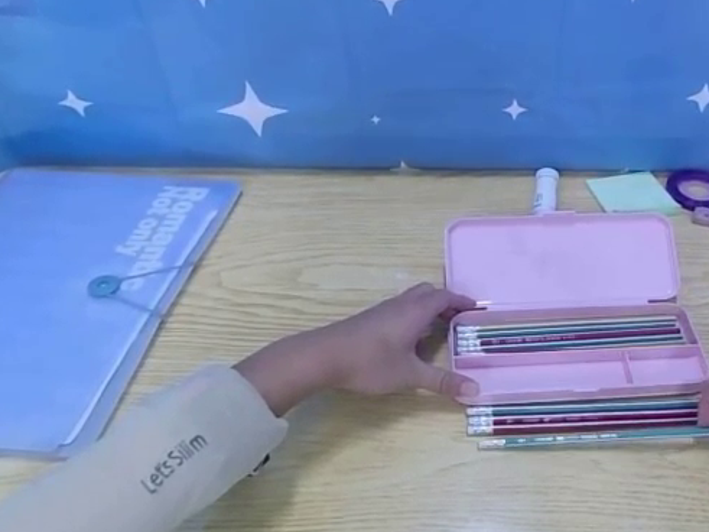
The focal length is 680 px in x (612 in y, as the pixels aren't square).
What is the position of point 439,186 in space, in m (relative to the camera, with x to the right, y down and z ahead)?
(0.090, -0.095, 0.731)

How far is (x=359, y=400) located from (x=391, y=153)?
29.9cm

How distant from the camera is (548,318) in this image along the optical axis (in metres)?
0.55

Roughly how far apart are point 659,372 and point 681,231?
0.648ft

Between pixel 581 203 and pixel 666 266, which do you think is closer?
pixel 666 266

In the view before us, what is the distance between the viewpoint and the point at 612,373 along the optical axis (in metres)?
0.50

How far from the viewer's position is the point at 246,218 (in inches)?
27.92

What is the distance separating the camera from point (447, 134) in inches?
27.05

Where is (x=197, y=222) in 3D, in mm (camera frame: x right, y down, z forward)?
(-144, -47, 697)

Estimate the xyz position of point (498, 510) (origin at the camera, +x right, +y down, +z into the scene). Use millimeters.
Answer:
(94, 179, 450)

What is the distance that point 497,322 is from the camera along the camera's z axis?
56.2cm

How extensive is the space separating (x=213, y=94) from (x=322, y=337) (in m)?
0.34

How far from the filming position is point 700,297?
0.56 metres

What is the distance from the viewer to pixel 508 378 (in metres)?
0.52

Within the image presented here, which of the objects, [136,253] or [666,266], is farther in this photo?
[136,253]

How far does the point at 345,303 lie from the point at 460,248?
0.11 meters

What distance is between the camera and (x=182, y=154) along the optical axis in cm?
74.8

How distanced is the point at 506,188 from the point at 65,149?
45.2 centimetres

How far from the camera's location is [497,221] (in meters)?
0.57

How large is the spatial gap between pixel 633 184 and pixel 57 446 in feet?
1.84
